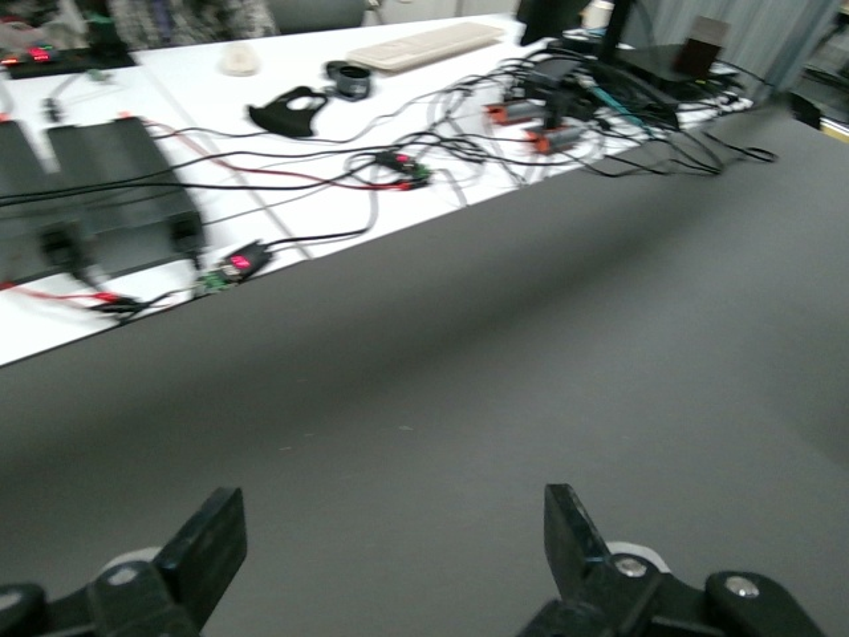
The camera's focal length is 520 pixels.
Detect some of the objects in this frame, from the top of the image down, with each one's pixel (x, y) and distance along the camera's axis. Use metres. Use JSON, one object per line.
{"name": "white keyboard", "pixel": [429, 47], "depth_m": 1.129}
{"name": "white computer mouse", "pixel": [239, 59], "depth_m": 0.964}
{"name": "black monitor stand", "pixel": [661, 67], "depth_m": 1.125}
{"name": "black face mask", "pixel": [276, 117], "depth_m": 0.830}

